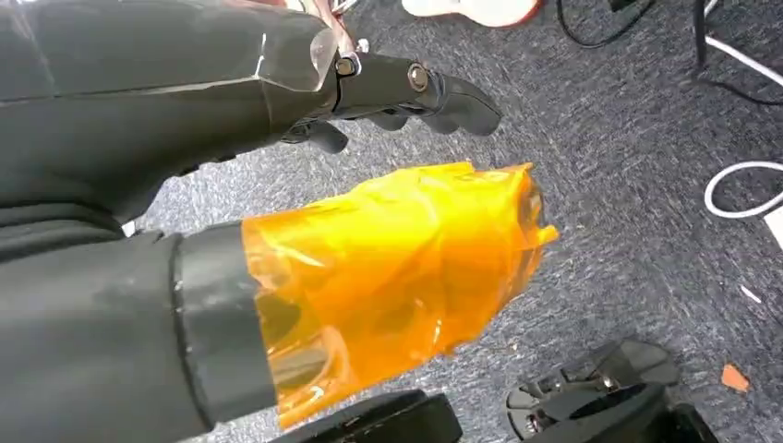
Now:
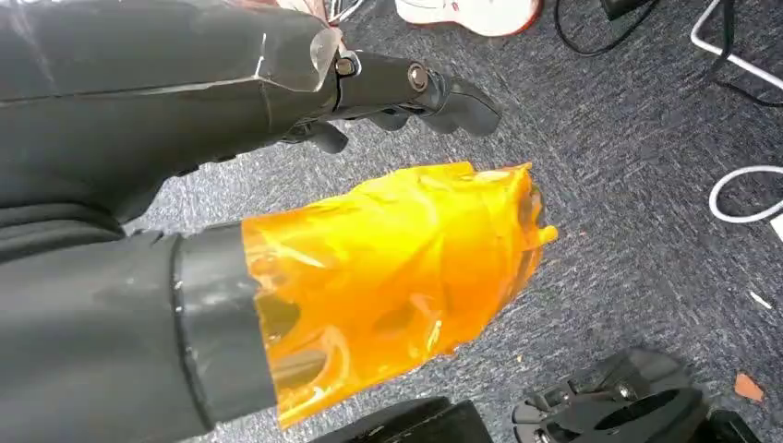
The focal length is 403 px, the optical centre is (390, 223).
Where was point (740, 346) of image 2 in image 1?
[729, 338]
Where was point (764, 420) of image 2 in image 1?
[748, 409]
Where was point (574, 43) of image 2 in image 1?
[577, 35]
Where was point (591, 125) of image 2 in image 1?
[591, 119]
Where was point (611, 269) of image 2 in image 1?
[607, 261]
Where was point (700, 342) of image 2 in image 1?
[690, 334]
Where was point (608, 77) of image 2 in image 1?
[609, 70]
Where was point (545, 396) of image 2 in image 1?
[538, 383]
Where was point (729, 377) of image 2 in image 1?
[717, 368]
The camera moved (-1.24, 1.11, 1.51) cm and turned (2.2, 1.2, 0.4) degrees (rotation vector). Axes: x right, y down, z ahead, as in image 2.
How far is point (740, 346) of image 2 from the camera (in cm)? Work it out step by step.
Same point in image 1: (729, 338)
Lens distortion: small
With the camera's turn undone = (729, 338) rotated by (-2.2, -1.2, -0.4) degrees = (719, 350)
Shift in x = 719 - 740 = -21 px
Pixels from centre = 719 - 390 = 329 px
Depth = (focal length * move right - pixels from centre * move ahead) / shift = (403 * (-1.24) - 329 * 1.51) / (-21) = (-499.72 - 496.79) / (-21) = -996.51 / (-21) = 47.5 cm
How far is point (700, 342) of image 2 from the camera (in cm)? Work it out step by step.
Same point in image 1: (690, 334)
Lens distortion: small
With the camera's turn undone = (690, 334) rotated by (-2.2, -1.2, -0.4) degrees = (681, 347)
Shift in x = 681 - 700 = -19 px
Pixels from centre = 681 - 390 = 291 px
Depth = (focal length * move right - pixels from centre * move ahead) / shift = (403 * (-1.24) - 291 * 1.51) / (-19) = (-499.72 - 439.41) / (-19) = -939.13 / (-19) = 49.4 cm
